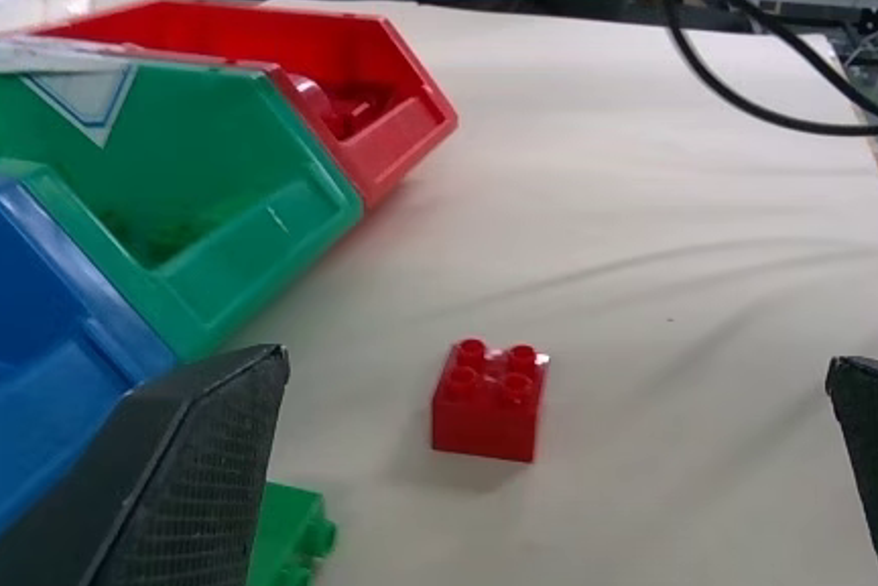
**need width of the red block at (486, 405)
In metres, please.**
0.030 m.

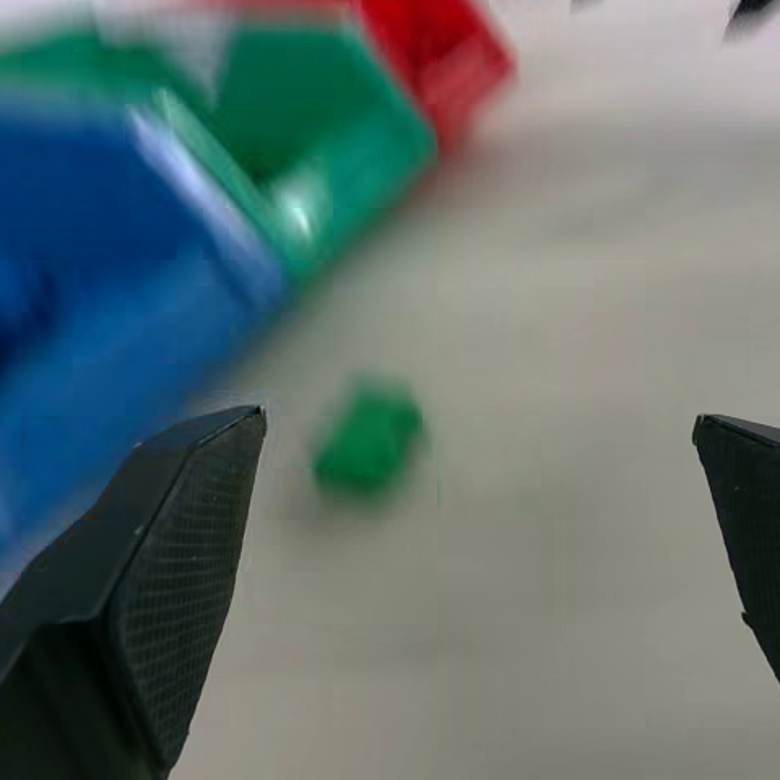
**need width of the small green block at (363, 455)
In metres, please.**
0.022 m.

